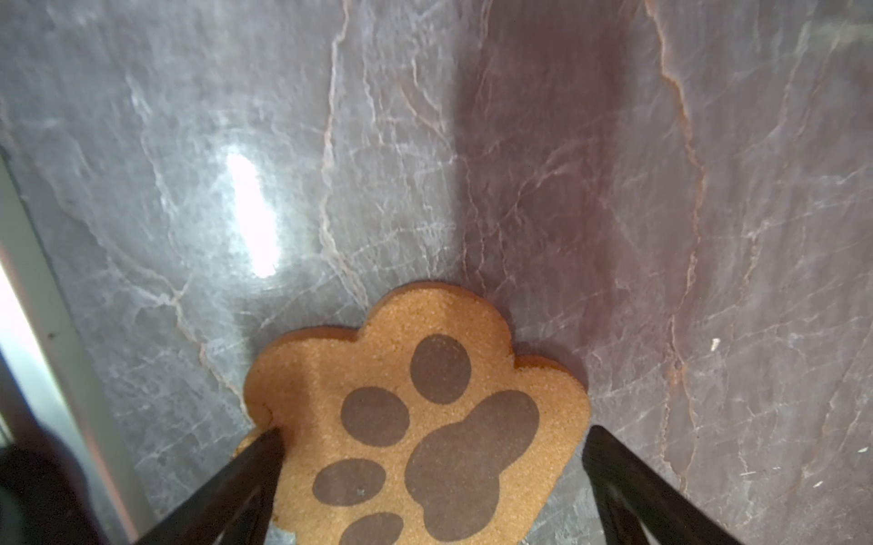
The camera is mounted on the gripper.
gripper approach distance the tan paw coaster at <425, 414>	0.5 in
